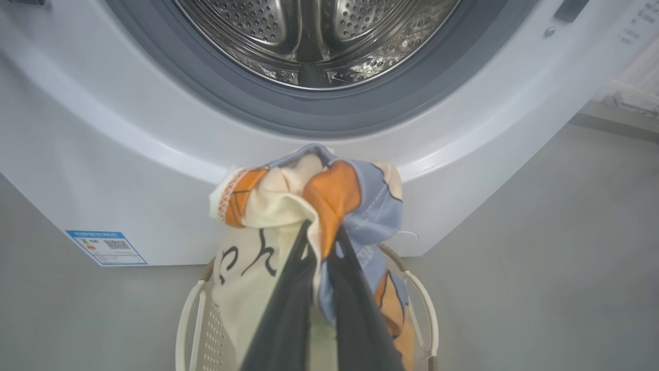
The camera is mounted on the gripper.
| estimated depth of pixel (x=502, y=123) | 27.2 centimeters |
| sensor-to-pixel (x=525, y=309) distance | 50.8 centimeters |
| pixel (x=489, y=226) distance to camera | 63.3 centimeters |
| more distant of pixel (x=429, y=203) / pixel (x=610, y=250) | pixel (x=610, y=250) |
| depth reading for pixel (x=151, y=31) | 16.5 centimeters |
